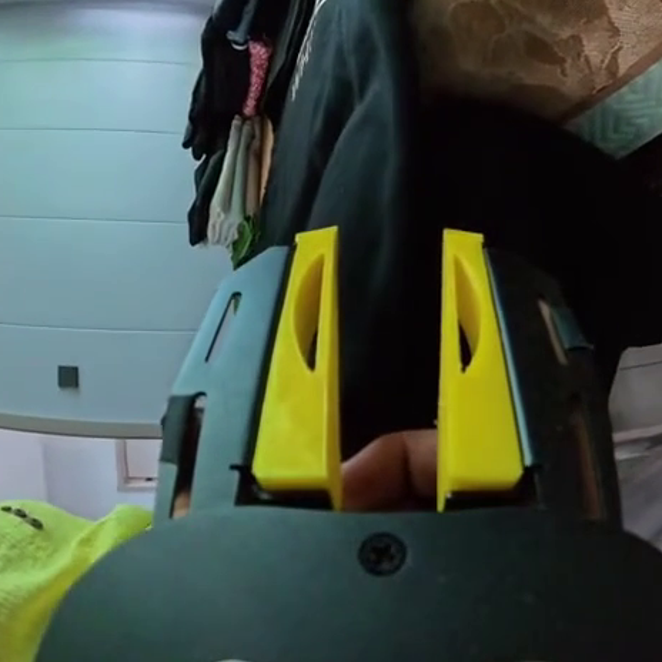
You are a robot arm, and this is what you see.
### Give me the depth of point (601,52).
About 0.180m.

### Give me the depth of point (415,36).
About 0.233m.

### Give me the depth of point (608,127).
About 0.261m.

### Give me the depth of point (226,447).
About 0.072m.

### Give me the depth of point (221,16).
About 0.899m.

### Give me the depth of point (206,117).
About 1.301m.

### Taking depth into account, what's the distance between point (415,36) and point (608,127)?
My estimate is 0.193m.

